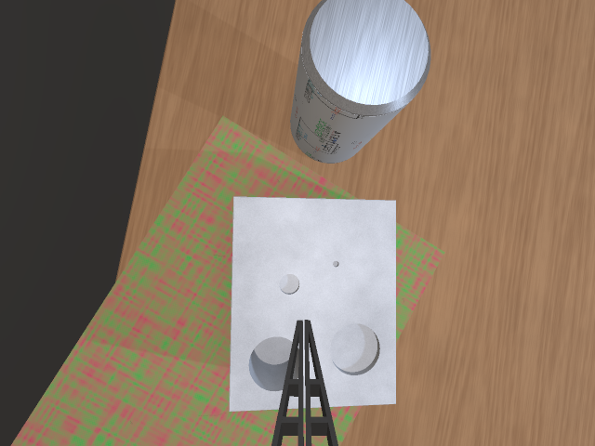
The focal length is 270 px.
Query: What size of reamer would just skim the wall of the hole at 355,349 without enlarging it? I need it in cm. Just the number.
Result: 3.7
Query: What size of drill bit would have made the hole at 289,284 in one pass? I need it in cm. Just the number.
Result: 1.4
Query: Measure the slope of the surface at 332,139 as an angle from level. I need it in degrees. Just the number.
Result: 90
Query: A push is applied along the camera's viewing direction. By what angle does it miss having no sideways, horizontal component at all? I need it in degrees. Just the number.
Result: 5
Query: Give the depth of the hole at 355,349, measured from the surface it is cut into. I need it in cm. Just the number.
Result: 0.5
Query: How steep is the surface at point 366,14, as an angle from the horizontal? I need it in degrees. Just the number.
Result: 0
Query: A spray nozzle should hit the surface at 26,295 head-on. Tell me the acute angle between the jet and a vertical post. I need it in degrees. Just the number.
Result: 90
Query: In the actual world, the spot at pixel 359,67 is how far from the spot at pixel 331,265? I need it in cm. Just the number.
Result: 12.4
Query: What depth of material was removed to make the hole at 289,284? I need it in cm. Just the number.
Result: 0.4
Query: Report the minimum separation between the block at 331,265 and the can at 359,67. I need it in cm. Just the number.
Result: 4.0
